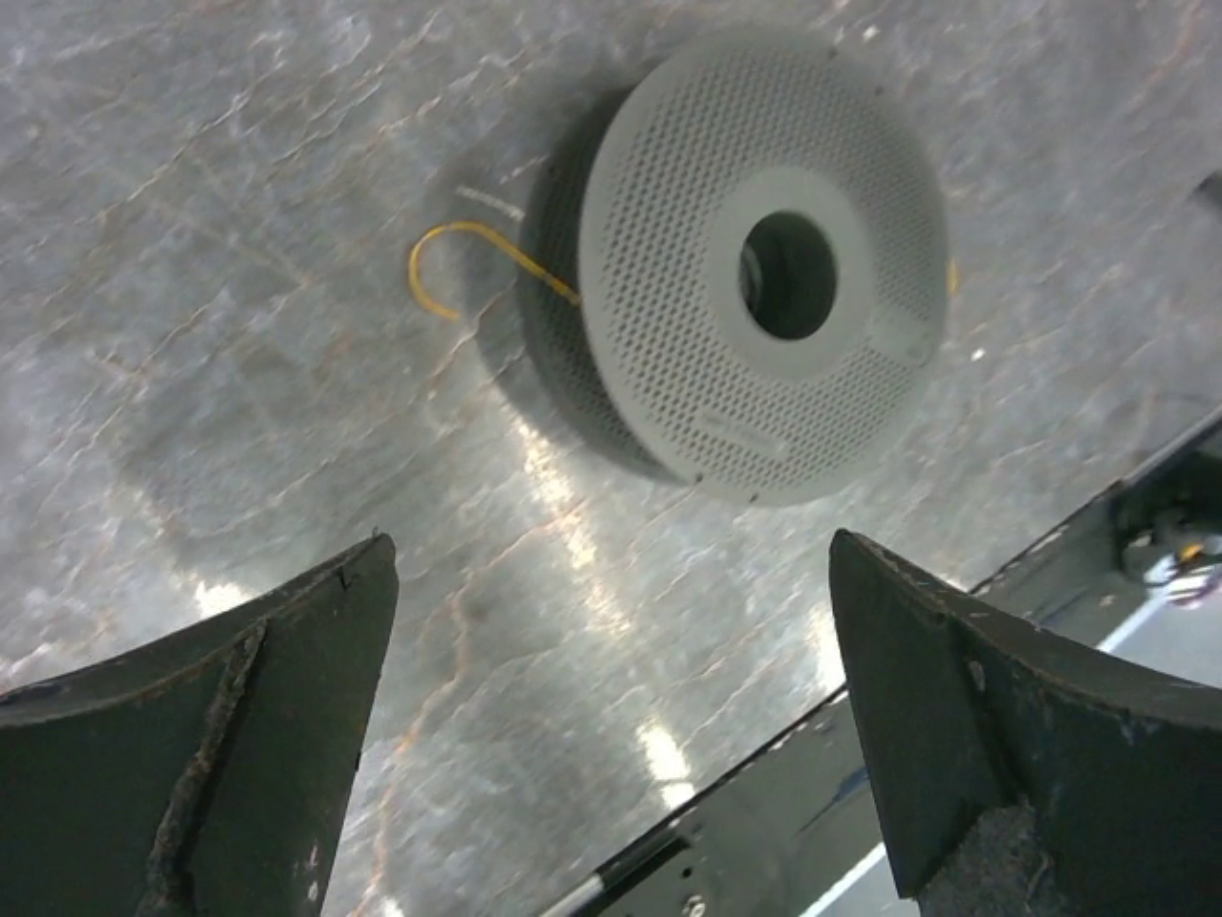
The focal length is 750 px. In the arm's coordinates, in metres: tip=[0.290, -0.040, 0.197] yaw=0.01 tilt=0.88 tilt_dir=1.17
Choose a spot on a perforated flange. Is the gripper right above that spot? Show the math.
Perforated flange: at (816, 211)
Spot straight below the gripper: (422, 474)
Offset right in the picture ≈ 0.157 m
Offset up in the picture ≈ 0.110 m
Picture right, in the arm's axes = (cos(yaw), sin(yaw)) = (cos(0.01), sin(0.01)) = (1.000, 0.010)
Picture up, in the arm's axes = (-sin(yaw), cos(yaw)) = (-0.010, 1.000)
Move = offset right × picture right + offset up × picture up = 0.157 × (1.000, 0.010) + 0.110 × (-0.010, 1.000) = (0.156, 0.112) m
Target = tip + move = (0.290, -0.040) + (0.156, 0.112) = (0.446, 0.072) m
Distance to move = √(0.156² + 0.112²) = 0.192 m
Lined up (within 0.02 m)? 0.192 ≥ 0.02, so no
